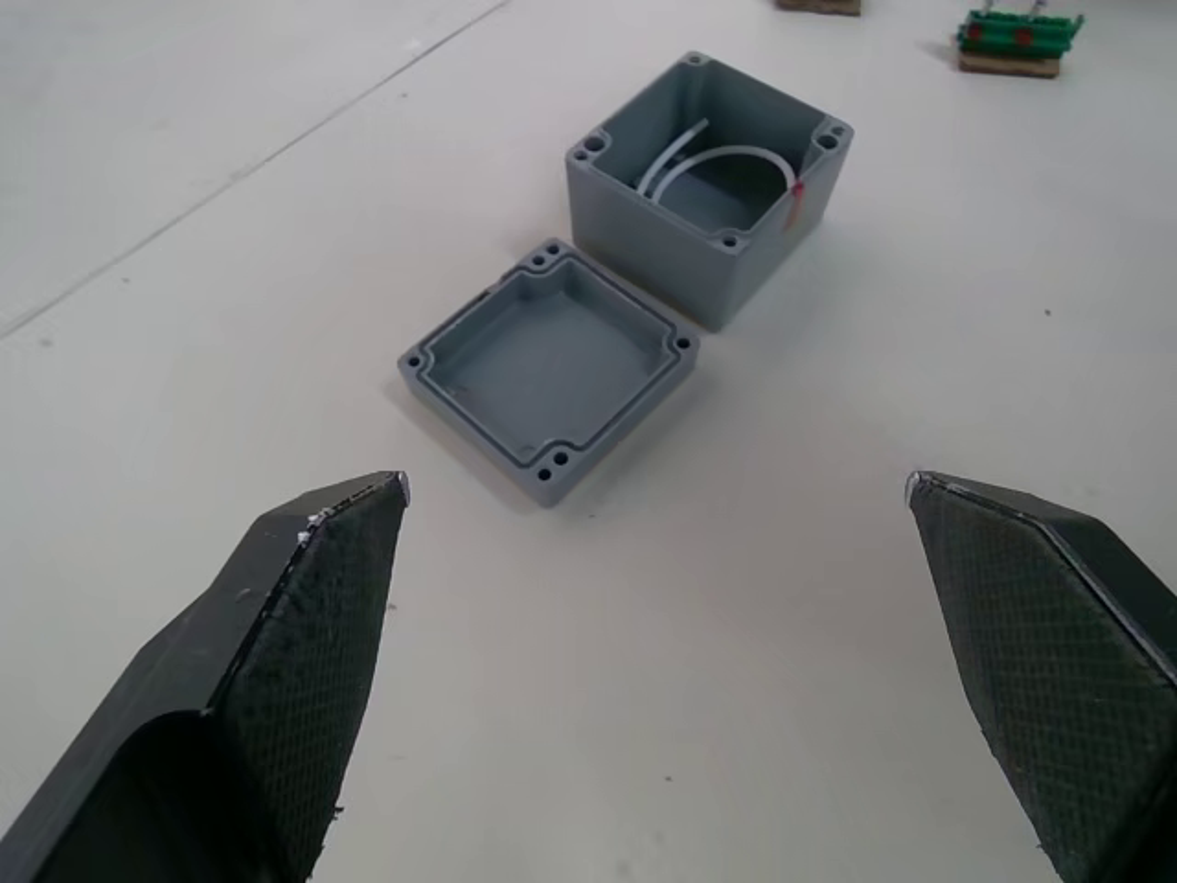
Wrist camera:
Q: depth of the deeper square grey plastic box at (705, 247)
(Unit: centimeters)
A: Around 23.3 cm.
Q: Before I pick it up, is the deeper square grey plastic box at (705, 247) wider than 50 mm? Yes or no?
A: yes
